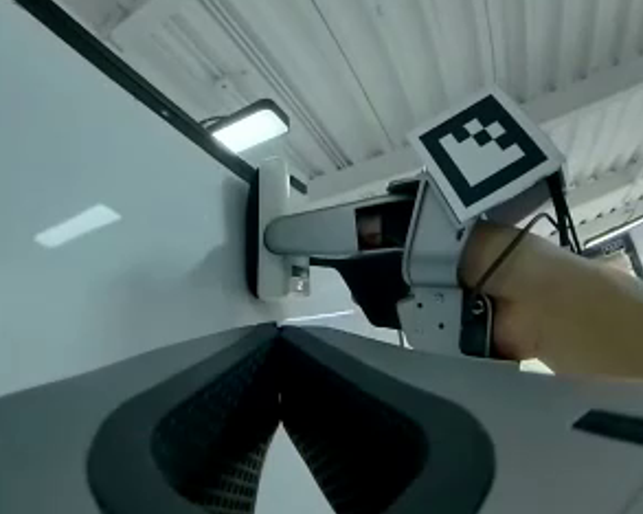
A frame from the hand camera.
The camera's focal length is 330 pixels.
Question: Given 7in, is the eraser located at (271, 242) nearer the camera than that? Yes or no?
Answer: no

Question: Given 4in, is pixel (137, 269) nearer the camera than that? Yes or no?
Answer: no

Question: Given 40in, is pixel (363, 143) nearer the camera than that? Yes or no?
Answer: no

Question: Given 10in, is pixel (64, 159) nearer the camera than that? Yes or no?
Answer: yes

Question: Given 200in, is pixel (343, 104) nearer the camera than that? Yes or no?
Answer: yes

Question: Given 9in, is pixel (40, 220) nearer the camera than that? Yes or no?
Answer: yes

